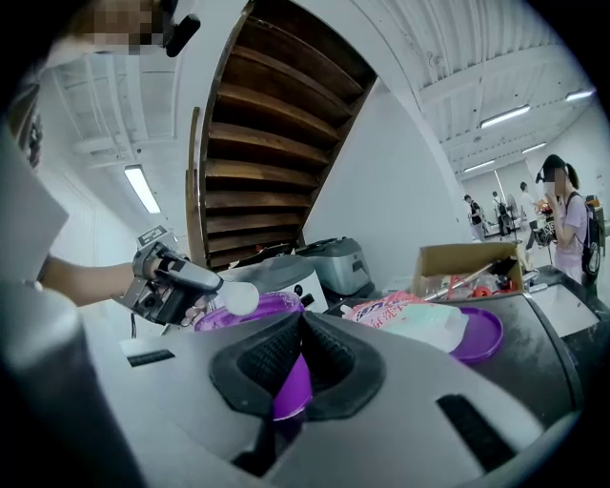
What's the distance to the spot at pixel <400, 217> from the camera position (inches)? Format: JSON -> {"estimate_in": 42.6}
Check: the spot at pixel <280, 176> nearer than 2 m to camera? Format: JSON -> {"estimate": true}
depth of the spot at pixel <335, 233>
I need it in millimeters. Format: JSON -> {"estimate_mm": 1587}
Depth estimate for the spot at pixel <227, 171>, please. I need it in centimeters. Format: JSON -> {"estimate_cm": 96.7}
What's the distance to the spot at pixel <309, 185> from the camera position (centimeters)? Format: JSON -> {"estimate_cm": 151.7}
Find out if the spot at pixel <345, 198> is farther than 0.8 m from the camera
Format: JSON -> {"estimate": true}
